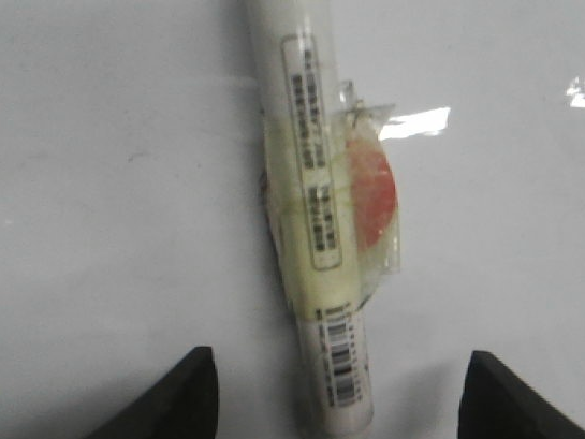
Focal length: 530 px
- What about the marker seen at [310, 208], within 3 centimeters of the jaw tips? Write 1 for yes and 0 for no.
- 0
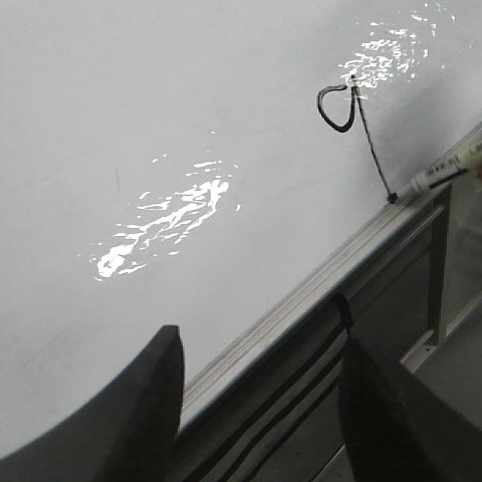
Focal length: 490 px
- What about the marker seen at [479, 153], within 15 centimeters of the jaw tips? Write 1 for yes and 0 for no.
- 0
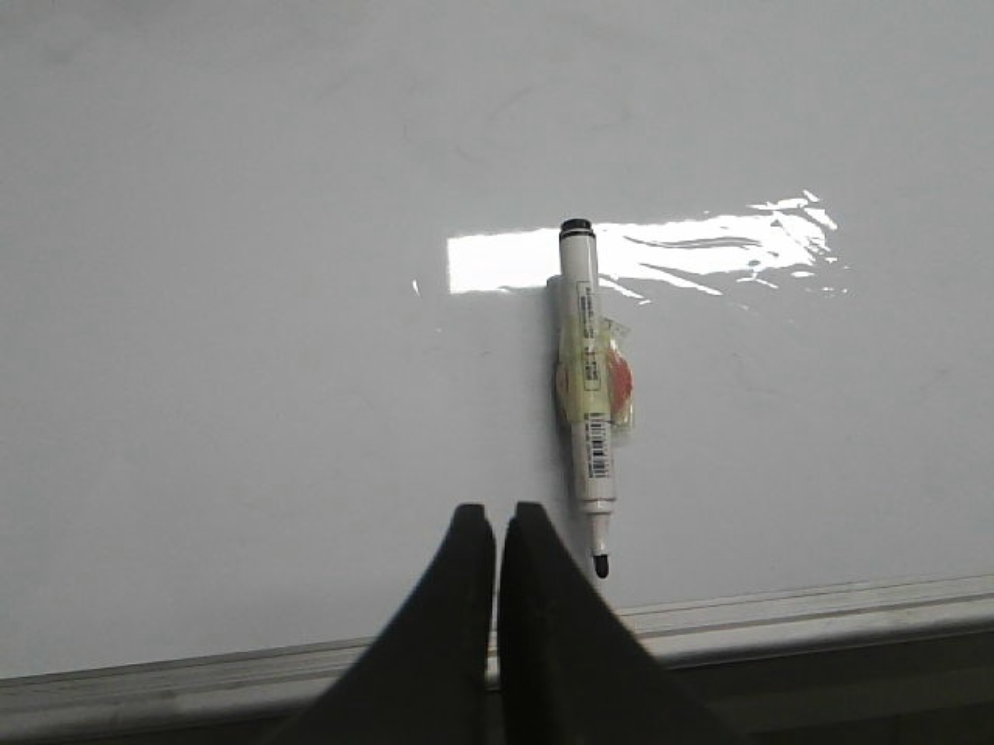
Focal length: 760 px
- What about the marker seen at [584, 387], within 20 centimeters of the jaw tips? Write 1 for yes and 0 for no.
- 1
